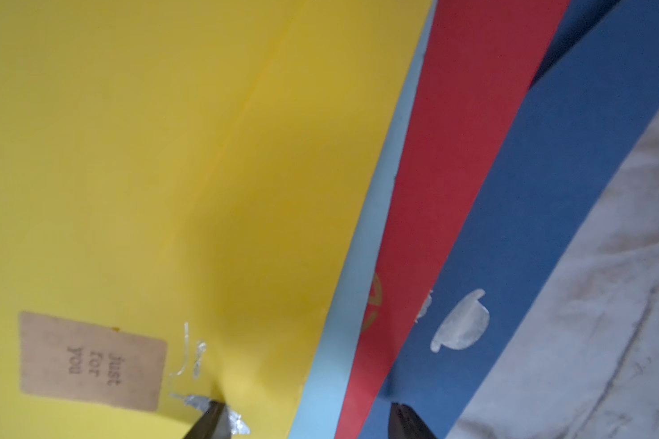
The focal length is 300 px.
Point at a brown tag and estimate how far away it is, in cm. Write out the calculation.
Pixel: (82, 362)
Endpoints: (21, 351), (162, 373)
Apparent size = sqrt((162 - 21)^2 + (373 - 351)^2) = 143 px
Physical size: about 4.2 cm
Depth = focal length * physical size / apparent size = 300 * 4.2 / 143 = 8.8 cm
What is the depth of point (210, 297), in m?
0.085
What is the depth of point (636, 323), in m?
0.099
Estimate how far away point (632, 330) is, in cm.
10.0
